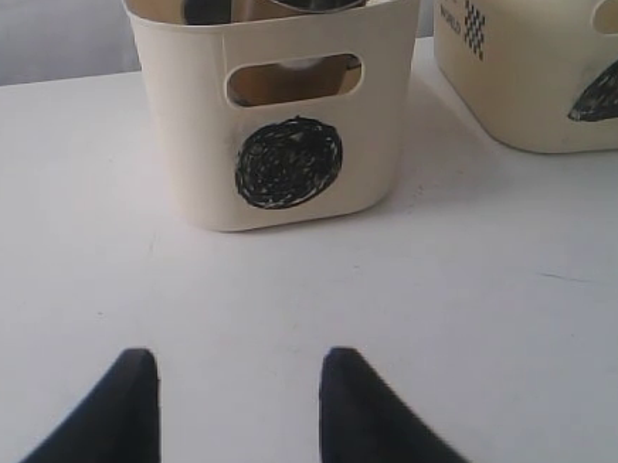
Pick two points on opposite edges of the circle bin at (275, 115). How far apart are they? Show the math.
Real span ≈ 17.1 cm
Edge pixels: (147, 90), (413, 49)
Span in the image = sqrt((413 - 147)^2 + (90 - 49)^2) = 269 px
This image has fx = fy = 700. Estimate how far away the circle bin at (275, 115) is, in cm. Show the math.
Distance = focal length * real span / span in the image = 700 * 17.1 / 269 = 44.5 cm
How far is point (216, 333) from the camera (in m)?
0.417
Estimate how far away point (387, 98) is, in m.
0.457
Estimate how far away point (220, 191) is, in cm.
47.8
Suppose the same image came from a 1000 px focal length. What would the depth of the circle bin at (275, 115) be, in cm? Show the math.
Distance = focal length * real span / span in the image = 1000 * 17.1 / 269 = 63.6 cm
